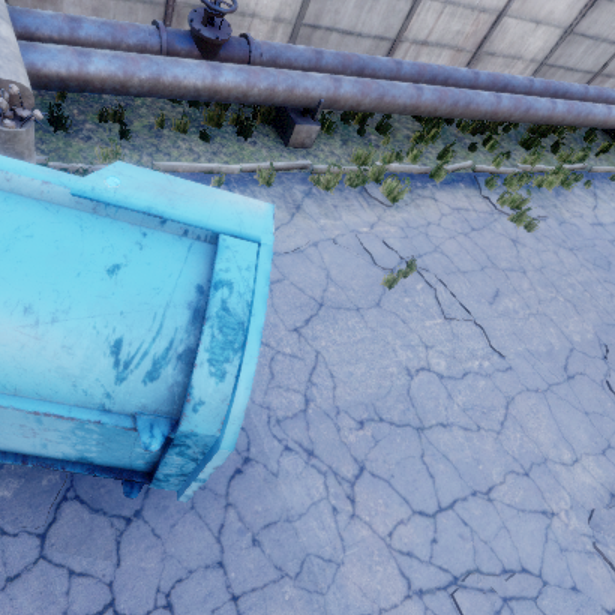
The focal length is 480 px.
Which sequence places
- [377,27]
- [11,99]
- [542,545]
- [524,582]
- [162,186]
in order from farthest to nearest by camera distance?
[377,27] → [542,545] → [524,582] → [11,99] → [162,186]

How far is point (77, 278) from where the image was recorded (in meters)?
2.73

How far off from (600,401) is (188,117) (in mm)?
8184

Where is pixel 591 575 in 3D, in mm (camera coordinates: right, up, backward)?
(3342, -3213, -6100)

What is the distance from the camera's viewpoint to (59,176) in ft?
9.29

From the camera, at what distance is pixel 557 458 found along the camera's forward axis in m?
7.06

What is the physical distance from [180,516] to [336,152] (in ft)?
25.1

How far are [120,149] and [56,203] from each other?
472 cm

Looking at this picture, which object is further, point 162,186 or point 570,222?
point 570,222

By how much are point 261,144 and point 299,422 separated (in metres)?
5.58

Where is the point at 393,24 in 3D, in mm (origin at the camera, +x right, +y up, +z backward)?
(1945, 6688, -11946)

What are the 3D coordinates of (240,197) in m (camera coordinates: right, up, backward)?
(-0.48, 0.76, -3.32)

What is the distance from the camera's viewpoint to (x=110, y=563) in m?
4.07

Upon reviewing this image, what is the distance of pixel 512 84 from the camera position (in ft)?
40.9

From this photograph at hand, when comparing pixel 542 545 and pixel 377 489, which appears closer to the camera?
pixel 377 489

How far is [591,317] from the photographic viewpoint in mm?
9655

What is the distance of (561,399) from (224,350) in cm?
673

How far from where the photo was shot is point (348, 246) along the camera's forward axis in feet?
26.7

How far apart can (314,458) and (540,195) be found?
31.1 feet

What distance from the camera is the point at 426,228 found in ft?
30.9

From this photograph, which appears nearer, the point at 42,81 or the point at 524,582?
the point at 524,582

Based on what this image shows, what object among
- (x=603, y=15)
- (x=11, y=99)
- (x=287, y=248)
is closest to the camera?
(x=11, y=99)

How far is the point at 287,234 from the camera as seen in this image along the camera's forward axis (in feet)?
25.2
